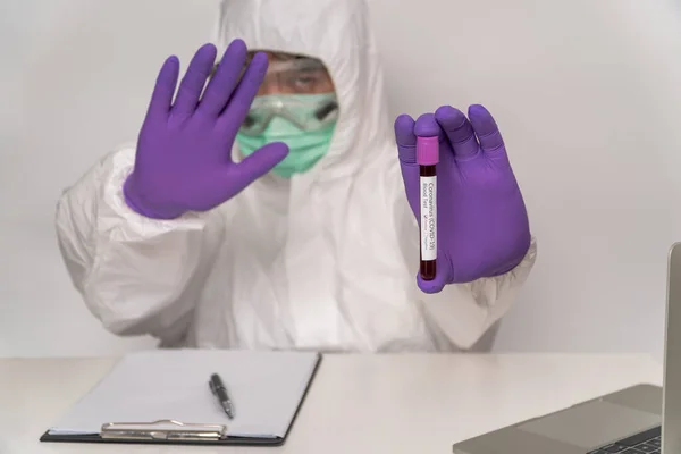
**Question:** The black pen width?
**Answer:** Around 0.01 m.

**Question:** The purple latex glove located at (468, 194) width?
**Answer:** Around 0.11 m.

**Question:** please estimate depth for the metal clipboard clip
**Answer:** Around 1.15 m.

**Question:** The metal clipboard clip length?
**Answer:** Around 0.12 m.

